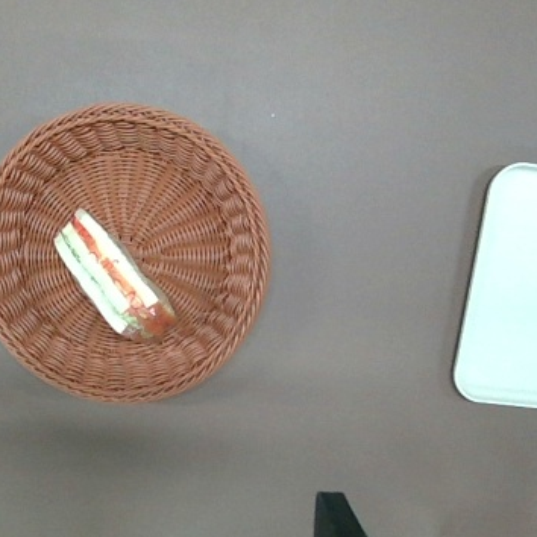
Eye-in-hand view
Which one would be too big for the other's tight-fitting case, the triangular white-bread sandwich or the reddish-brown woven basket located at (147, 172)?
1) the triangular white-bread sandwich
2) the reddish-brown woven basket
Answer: 2
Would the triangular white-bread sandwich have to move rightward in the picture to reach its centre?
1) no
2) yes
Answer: 2
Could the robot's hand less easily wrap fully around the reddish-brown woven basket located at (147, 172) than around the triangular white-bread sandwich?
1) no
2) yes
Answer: 2
